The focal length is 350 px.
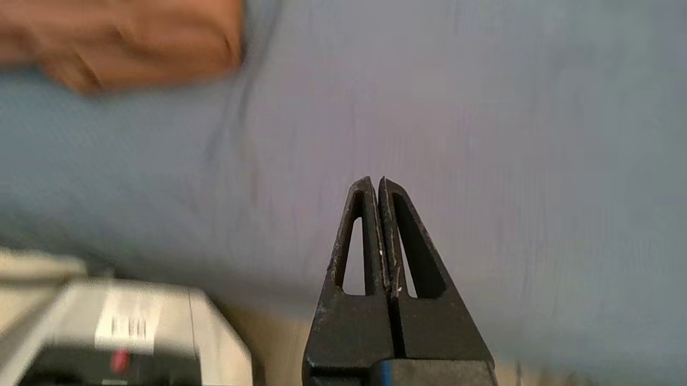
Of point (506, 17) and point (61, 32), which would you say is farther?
point (506, 17)

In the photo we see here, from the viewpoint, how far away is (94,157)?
0.348 m

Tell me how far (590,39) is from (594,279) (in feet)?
0.931

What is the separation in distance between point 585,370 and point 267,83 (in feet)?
1.404

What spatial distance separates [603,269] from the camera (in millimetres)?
325

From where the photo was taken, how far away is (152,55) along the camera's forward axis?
35.3 centimetres

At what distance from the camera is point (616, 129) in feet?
1.210

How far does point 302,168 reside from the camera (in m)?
0.347

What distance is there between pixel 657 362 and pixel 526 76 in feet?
1.003

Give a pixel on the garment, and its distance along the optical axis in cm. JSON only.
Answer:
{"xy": [123, 43], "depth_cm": 34.1}

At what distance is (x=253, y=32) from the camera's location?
1.305 ft

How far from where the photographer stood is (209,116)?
14.34 inches

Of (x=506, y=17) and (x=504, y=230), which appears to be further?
(x=506, y=17)

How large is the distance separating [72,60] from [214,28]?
0.142 meters

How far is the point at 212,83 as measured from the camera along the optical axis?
0.376m

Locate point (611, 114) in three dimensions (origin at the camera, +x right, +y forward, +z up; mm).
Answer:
(292, 374, 88)

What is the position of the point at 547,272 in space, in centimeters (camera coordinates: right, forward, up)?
(18.9, 32.0, -7.3)
